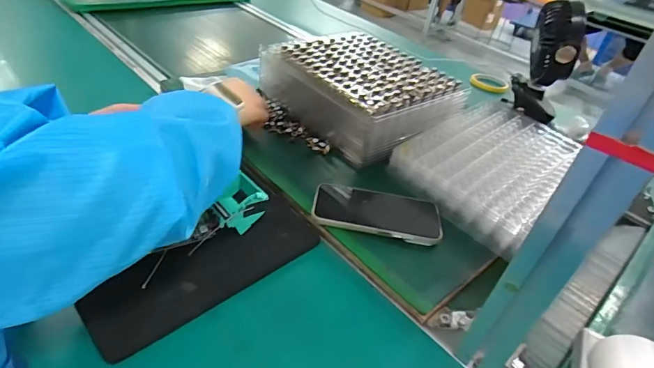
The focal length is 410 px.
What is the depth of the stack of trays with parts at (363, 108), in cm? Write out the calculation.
Edges: (262, 47), (423, 131)
True size ≈ 31.0 cm
Apparent size = √((423 − 262)² + (131 − 47)²) = 182 px
Depth = focal length × true size / apparent size = 410 × 31.0 / 182 = 69.8 cm
